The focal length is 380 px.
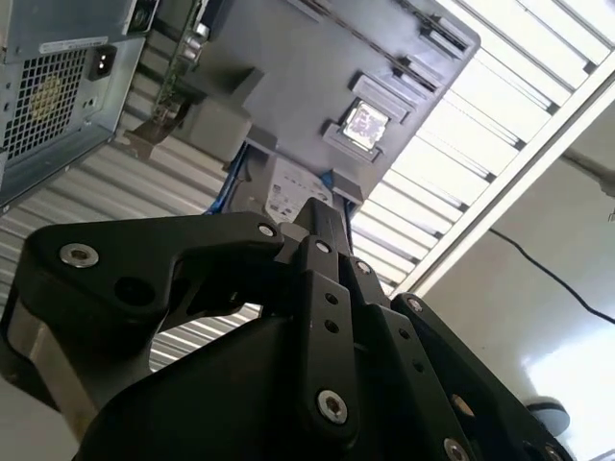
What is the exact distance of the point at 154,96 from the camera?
0.340 meters

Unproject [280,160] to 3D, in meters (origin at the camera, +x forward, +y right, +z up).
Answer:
(0.338, -0.024, 0.061)

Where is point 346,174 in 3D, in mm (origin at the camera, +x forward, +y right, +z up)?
(368, 38, 54)

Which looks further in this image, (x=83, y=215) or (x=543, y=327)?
(x=543, y=327)

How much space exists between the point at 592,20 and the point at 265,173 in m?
0.292

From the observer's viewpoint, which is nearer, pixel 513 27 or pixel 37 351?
pixel 37 351

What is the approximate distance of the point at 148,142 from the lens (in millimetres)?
234

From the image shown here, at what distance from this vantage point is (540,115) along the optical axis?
0.345 meters

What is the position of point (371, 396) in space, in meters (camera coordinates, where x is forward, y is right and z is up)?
(0.078, 0.013, -0.034)

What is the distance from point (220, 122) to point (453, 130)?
0.776 ft

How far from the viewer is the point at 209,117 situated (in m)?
0.206

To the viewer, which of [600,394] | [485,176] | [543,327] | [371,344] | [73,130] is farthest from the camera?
[600,394]

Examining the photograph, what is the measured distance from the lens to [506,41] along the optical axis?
1.028ft

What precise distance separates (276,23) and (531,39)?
0.212 meters

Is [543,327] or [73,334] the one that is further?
[543,327]

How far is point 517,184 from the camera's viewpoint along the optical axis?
1.240ft

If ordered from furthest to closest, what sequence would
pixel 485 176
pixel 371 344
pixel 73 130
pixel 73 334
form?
pixel 485 176 > pixel 73 130 > pixel 371 344 > pixel 73 334

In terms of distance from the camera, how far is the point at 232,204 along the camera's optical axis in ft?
0.822

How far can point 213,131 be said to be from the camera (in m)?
0.209

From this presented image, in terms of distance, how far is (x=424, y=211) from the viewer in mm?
398

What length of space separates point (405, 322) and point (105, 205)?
38.6cm

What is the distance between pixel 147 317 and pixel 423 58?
0.316m

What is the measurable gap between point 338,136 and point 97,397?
0.307 meters
